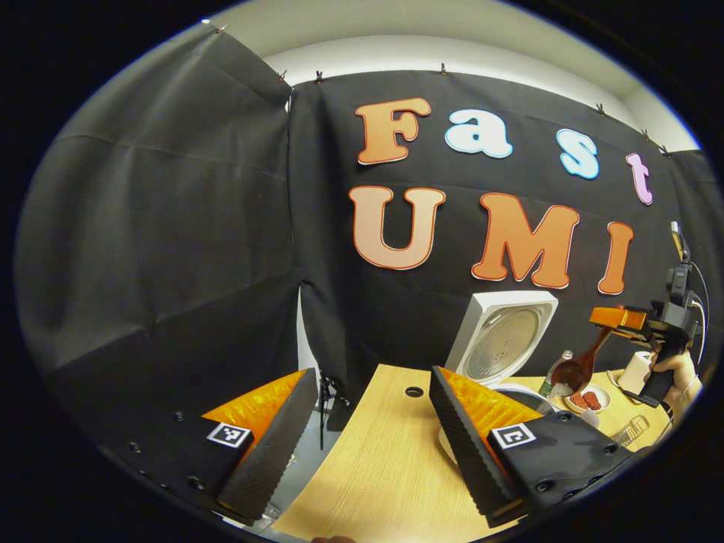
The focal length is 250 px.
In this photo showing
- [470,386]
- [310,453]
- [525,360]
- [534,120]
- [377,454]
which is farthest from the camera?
[310,453]

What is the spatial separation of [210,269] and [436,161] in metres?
0.76

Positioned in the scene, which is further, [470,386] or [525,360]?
[525,360]

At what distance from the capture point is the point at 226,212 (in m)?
0.55

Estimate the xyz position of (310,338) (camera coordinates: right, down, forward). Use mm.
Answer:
(-225, 326, 988)

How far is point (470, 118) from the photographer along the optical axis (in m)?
0.63

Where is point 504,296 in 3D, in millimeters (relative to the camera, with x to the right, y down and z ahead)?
(239, 48, 354)

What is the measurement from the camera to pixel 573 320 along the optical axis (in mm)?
606

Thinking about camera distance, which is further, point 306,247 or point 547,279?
point 306,247

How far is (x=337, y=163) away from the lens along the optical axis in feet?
2.73

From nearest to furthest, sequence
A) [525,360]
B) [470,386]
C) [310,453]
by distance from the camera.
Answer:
1. [470,386]
2. [525,360]
3. [310,453]

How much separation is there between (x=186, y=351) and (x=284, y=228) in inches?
23.27

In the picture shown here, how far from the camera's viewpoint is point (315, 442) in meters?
1.07

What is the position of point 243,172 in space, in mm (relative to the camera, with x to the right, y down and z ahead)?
(-358, -337, 605)

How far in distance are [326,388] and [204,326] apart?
82.8 centimetres

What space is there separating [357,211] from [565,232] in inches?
29.23

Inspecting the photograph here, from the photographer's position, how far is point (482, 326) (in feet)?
1.13

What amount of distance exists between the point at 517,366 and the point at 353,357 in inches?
29.51

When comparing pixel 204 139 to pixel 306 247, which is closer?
pixel 204 139

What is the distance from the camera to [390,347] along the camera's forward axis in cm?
91.6

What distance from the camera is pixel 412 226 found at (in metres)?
0.77

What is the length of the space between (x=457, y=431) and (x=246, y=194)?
29.82 inches

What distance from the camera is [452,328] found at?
30.76 inches
